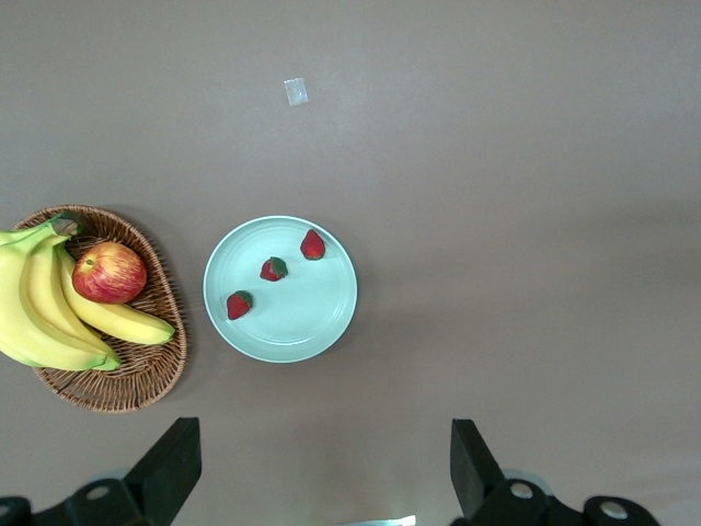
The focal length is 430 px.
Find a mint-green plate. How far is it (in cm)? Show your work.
Location: (300, 315)
Edges: (204, 289), (356, 289)
Apparent span = 356 - 204 = 152 px
Real span ≈ 19.7 cm
Distance = focal length · real span / apparent span = 430 · 19.7 / 152 = 55.7 cm
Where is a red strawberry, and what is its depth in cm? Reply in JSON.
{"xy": [312, 247], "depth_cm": 54.0}
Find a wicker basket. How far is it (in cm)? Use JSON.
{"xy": [149, 372], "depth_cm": 57.6}
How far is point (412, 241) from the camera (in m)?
0.57
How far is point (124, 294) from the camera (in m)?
0.51
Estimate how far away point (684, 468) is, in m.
0.66
